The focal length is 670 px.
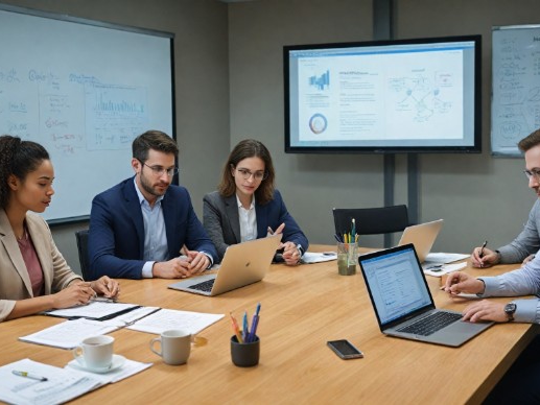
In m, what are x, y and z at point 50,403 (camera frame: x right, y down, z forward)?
(-0.48, 0.45, 1.50)

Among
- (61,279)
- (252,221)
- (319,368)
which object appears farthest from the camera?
(252,221)

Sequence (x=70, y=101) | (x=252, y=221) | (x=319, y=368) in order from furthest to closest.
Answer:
(x=70, y=101), (x=252, y=221), (x=319, y=368)

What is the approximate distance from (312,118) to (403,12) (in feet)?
3.50

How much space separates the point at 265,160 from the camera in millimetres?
3481

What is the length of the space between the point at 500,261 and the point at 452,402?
5.73ft

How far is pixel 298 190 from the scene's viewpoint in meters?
5.69

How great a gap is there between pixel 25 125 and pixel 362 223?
6.81 ft

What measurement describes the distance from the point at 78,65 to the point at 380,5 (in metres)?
2.31

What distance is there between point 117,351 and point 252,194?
1782 millimetres

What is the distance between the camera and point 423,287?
7.49 feet

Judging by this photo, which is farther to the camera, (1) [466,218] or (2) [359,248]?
(1) [466,218]

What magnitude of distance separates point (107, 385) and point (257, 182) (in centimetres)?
196

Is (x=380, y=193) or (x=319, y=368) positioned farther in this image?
(x=380, y=193)

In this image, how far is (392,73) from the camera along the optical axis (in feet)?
16.1

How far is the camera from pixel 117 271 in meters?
2.83

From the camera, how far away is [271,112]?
18.8 ft

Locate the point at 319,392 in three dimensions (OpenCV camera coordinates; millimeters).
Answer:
(116, 449, 1570)

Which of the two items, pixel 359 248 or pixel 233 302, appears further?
pixel 359 248

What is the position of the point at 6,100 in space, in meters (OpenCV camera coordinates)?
(-1.50, -0.58, 3.88)

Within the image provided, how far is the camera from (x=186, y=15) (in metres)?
5.36

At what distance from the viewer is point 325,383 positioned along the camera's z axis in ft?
5.35

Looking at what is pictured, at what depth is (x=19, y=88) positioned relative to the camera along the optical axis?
395 cm
